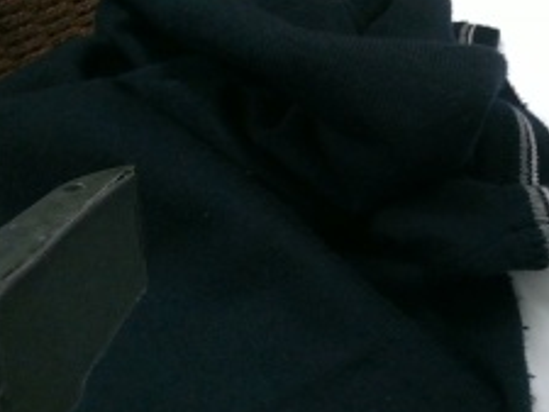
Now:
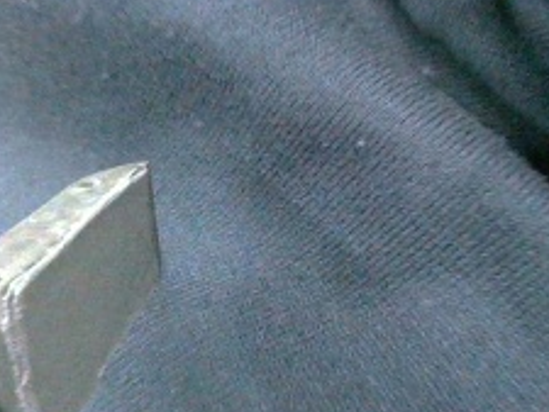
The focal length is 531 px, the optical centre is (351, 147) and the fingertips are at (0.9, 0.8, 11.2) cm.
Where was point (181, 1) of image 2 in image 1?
[106, 138]
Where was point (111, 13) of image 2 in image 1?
[62, 147]
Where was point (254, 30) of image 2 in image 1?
[148, 153]
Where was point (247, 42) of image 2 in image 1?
[143, 160]
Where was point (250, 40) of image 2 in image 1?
[144, 159]
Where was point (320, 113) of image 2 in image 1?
[184, 199]
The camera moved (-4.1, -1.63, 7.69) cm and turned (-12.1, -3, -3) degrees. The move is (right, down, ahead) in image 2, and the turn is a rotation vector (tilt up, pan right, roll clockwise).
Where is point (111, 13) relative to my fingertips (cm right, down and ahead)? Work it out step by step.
In image 1: (62, 147)
Lens distortion: small, but the point shifts too little to triangulate reliably
Depth ≈ 14.3 cm
Right of the camera = (x − centre x) × depth / focal length = (111 − 351) × 14.3 / 531 = -6.5 cm
Down from the camera = (y − centre y) × depth / focal length = (13 − 147) × 14.3 / 531 = -3.6 cm
Offset = (right, down, depth) − fingertips = (-6.5, -3.6, 14.3) − (0.9, 0.8, 11.2) = (-7.4, -4.4, 3.1) cm
Would closing now pinch that exact spot? no
